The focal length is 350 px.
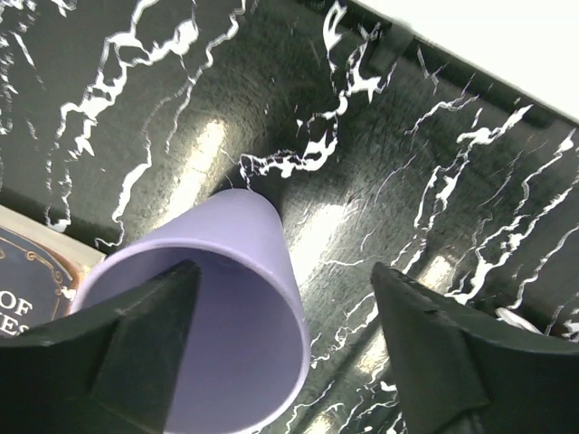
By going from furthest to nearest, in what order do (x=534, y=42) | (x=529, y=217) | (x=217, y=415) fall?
1. (x=529, y=217)
2. (x=534, y=42)
3. (x=217, y=415)

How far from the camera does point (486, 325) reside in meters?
0.082

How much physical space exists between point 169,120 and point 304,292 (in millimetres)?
151

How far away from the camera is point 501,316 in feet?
0.857

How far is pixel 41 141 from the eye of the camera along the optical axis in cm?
22.8

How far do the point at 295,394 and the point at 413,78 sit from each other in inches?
7.42

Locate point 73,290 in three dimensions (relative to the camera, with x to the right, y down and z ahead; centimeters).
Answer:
(-13.8, 4.5, 22.2)

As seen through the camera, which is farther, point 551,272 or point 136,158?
point 551,272

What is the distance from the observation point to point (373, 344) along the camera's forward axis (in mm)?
277

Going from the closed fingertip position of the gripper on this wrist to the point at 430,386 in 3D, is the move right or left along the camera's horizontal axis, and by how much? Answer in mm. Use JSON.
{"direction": "right", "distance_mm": 37}

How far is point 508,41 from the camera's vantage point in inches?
6.67

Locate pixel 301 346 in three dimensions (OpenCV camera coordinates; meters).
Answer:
(0.004, 0.047, 0.130)

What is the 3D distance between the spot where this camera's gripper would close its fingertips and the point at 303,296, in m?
0.121

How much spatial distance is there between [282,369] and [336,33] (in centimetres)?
18.5

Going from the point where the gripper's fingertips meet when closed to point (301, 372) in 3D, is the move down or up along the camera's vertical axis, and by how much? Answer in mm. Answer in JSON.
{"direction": "down", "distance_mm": 37}

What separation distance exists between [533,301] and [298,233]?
0.611 ft

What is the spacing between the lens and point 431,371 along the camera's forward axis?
0.088 meters

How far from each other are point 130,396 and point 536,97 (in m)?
0.233

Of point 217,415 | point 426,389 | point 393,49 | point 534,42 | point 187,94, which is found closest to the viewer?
point 426,389

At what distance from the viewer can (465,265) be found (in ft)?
0.835

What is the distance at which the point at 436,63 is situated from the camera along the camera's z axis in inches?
8.33

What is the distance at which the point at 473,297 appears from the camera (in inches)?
10.34

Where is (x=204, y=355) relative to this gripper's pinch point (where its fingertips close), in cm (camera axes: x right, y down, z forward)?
(-4.0, 4.7, 2.1)

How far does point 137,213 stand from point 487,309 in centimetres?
26.7

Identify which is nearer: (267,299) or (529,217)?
(267,299)

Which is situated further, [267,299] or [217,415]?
[267,299]

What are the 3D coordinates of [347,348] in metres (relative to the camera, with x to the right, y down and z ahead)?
(0.045, 0.101, 0.278)
